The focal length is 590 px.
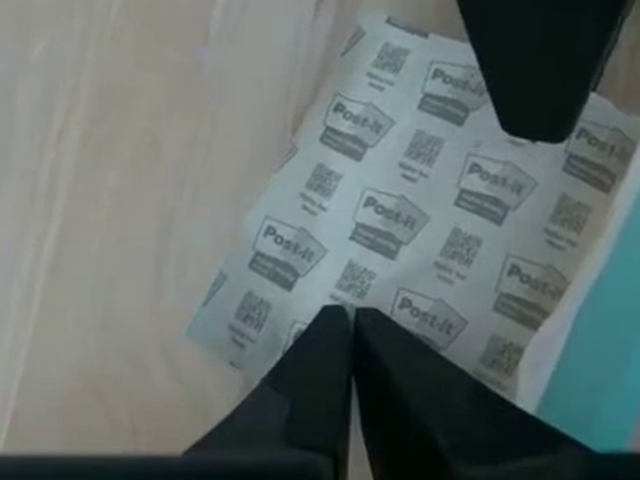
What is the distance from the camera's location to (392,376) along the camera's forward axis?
80 millimetres

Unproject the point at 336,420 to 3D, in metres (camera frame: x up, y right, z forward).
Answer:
(-0.020, 0.002, 0.066)

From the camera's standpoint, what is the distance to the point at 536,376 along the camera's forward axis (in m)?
0.098

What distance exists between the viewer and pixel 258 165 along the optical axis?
0.108 metres

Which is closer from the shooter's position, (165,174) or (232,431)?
(232,431)

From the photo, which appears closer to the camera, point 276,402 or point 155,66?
point 276,402

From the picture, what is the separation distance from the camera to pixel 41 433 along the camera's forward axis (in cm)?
10.4

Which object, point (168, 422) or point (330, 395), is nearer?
point (330, 395)

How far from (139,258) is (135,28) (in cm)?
4.6

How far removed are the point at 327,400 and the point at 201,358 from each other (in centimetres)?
3.9

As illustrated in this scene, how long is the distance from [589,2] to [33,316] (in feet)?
0.338

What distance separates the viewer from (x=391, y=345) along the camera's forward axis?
0.089 m

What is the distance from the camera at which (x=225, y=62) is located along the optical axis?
112mm

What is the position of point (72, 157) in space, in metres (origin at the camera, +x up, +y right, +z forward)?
(0.016, -0.048, 0.112)

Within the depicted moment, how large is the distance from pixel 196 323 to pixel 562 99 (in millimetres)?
69

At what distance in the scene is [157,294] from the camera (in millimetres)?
106

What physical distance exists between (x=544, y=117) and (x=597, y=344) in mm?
38

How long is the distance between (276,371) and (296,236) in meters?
0.032

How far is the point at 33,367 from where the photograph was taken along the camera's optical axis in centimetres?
10.6

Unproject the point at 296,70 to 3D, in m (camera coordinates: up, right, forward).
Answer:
(0.032, -0.005, 0.110)

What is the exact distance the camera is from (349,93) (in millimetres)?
108
